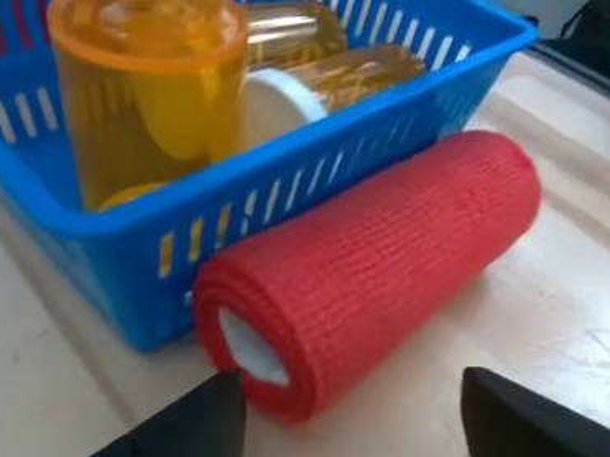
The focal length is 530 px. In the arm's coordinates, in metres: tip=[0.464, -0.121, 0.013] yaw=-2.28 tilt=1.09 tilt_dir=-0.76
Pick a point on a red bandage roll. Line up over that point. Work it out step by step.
Red bandage roll: pixel (314, 295)
Spot straight below the gripper: (361, 397)
Gap right in the image ≈ -0.012 m
Gap up in the image ≈ 0.011 m
Image right, in the arm's axes = (cos(yaw), sin(yaw)) = (cos(-2.28), sin(-2.28)) = (-0.651, -0.759)
Image up, in the arm's axes = (-sin(yaw), cos(yaw)) = (0.759, -0.651)
Move = gap right * image right + gap up * image up = -0.012 * (-0.651, -0.759) + 0.011 * (0.759, -0.651) = (0.016, 0.002) m
Target = tip + move = (0.464, -0.121) + (0.016, 0.002) = (0.480, -0.119) m
Distance to move = sqrt(0.016^2 + 0.002^2) = 0.016 m
Lined up before the move (within 0.02 m)? 0.016 < 0.02, so yes
